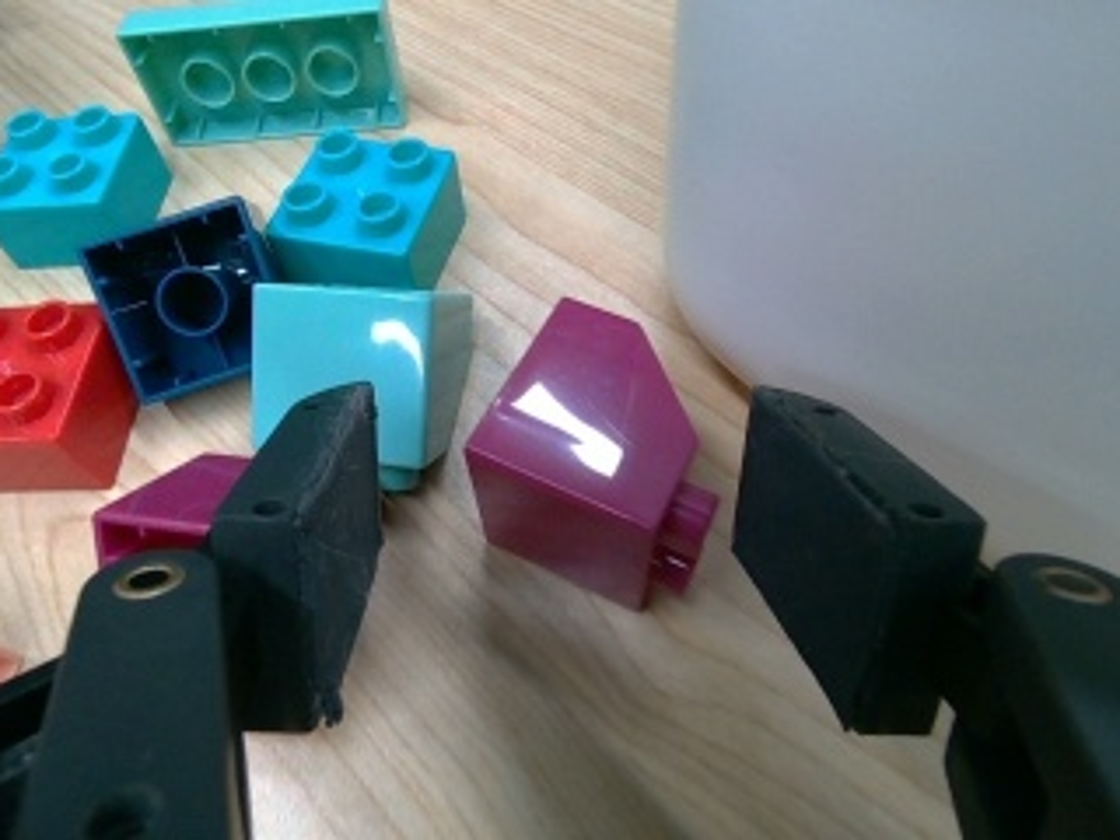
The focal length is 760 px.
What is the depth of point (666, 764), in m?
0.11
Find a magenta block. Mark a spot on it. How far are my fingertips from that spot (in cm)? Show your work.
Where the fingertips would meet: at (558, 464), depth: about 11.2 cm
Magenta block: at (579, 449), depth: about 10.4 cm
Forward = object depth - fingertip depth = 10.4 - 11.2 = -0.8 cm
Right of the fingertips: about 0.2 cm
Down from the fingertips: about -0.2 cm
Distance = sqrt(forward^2 + right^2 + down^2) = sqrt((-0.8)^2 + 0.2^2 + (-0.2)^2) = 0.8 cm
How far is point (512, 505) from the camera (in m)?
0.11
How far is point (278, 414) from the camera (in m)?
0.13
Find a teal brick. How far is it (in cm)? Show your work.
Location: (271, 68)
Opposite edges: (137, 79), (395, 60)
Apparent span = sqrt((395 - 137)^2 + (79 - 60)^2) = 259 px
True span: about 6.4 cm
Distance from the camera = focal length * true span / apparent span = 760 * 6.4 / 259 = 18.8 cm
